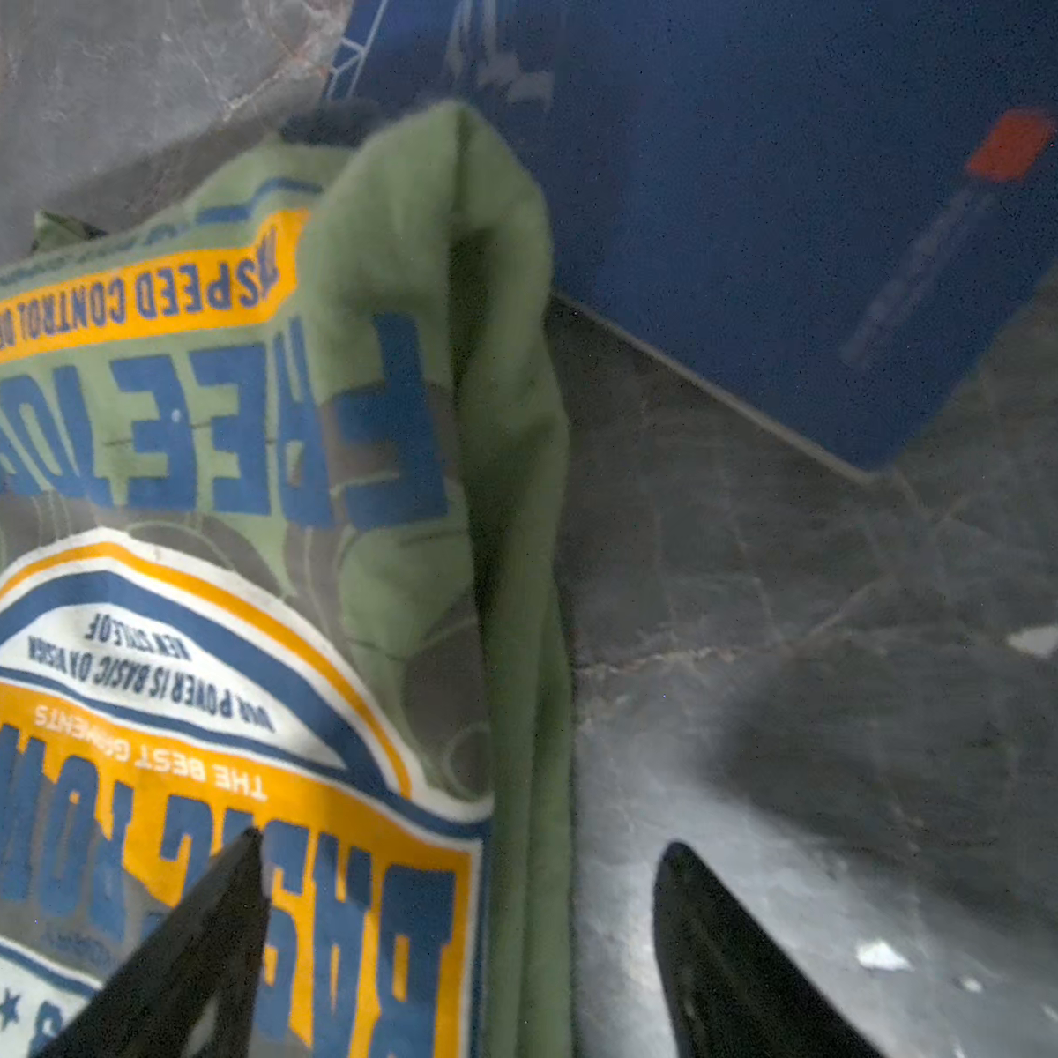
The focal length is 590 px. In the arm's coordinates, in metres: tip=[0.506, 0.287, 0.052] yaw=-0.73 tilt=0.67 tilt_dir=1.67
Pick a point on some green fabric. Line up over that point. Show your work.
Green fabric: at (242, 402)
Going straight down, the gripper lands at: (463, 861)
Error right in the image ≈ -0.042 m
Error up in the image ≈ 0.072 m
Image right, in the arm's axes = (cos(yaw), sin(yaw)) = (cos(-0.73), sin(-0.73)) = (0.745, -0.667)
Image up, in the arm's axes = (-sin(yaw), cos(yaw)) = (0.667, 0.745)
Move = error right × image right + error up × image up = -0.042 × (0.745, -0.667) + 0.072 × (0.667, 0.745) = (0.017, 0.082) m
Target = tip + move = (0.506, 0.287) + (0.017, 0.082) = (0.523, 0.369) m
Length of the move = √(0.017² + 0.082²) = 0.084 m
Lined up already (within 0.02 m)? 0.084 ≥ 0.02, so no
